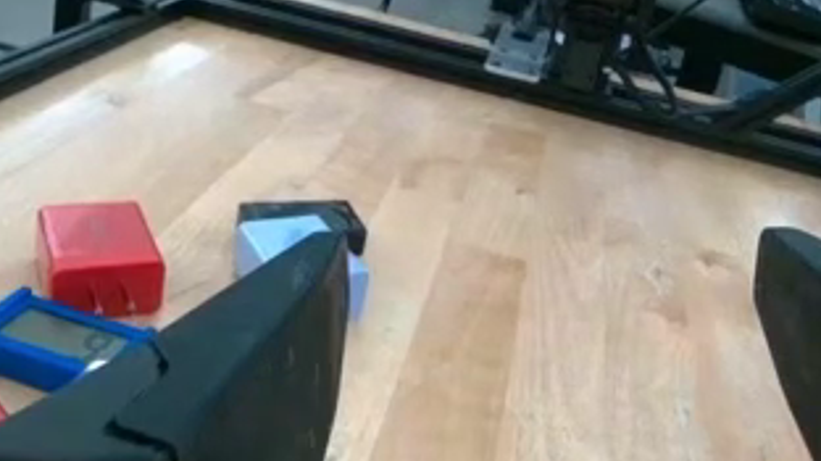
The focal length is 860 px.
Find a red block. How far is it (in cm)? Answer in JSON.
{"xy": [98, 248], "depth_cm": 37.0}
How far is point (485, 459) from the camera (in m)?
0.340
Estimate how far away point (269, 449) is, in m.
0.077
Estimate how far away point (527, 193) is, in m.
0.582
